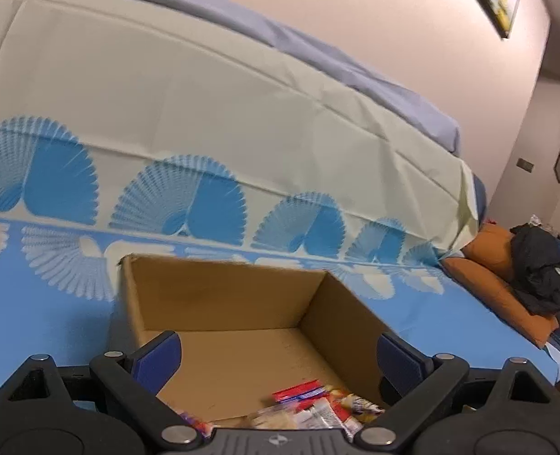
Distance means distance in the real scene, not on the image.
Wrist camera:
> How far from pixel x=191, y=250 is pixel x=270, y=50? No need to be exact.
17 inches
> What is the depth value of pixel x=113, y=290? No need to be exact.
17 inches
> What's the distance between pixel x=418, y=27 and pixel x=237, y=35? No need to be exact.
29 inches
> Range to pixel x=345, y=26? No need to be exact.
32 inches
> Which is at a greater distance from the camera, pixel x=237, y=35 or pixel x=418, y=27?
pixel x=418, y=27
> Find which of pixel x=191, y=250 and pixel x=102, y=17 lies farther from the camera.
pixel x=191, y=250
